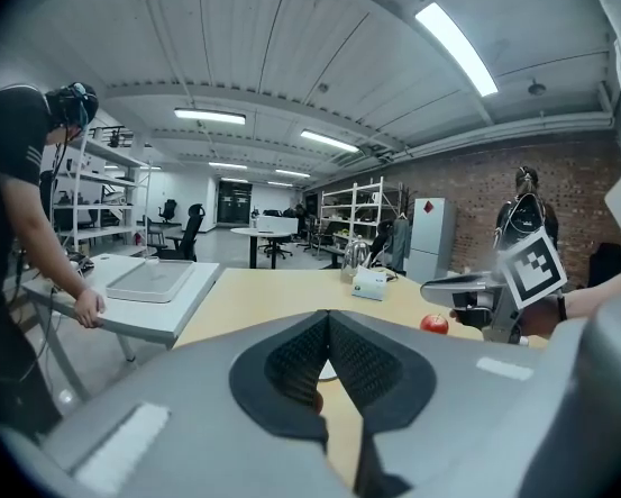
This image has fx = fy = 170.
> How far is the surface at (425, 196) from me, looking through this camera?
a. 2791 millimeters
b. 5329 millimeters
a
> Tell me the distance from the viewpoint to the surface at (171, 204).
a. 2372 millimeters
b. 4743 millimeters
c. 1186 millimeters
b
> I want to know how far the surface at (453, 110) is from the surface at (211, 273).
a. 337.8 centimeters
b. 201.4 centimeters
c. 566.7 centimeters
a
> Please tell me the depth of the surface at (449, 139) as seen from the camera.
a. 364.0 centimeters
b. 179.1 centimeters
b
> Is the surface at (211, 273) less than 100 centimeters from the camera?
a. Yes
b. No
a
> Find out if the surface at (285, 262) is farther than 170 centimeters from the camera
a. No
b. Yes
b
